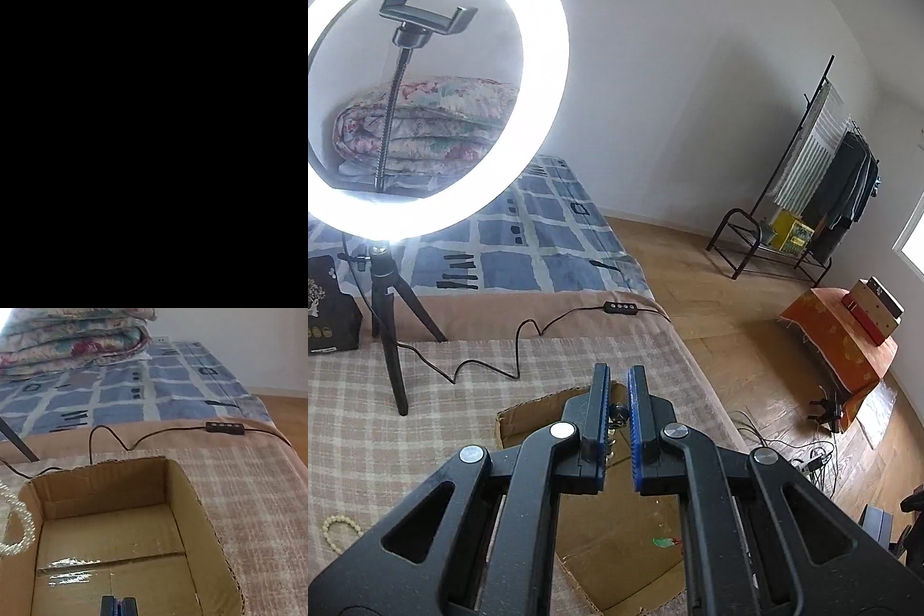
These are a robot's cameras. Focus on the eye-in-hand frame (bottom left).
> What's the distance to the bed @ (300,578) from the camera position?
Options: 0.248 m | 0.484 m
0.248 m
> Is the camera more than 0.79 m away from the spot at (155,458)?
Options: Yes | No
No
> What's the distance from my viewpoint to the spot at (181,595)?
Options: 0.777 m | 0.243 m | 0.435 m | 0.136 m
0.243 m
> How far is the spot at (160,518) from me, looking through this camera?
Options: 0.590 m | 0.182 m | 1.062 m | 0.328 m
0.328 m
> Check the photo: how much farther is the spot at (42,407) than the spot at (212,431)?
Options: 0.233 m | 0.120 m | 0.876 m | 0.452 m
0.233 m
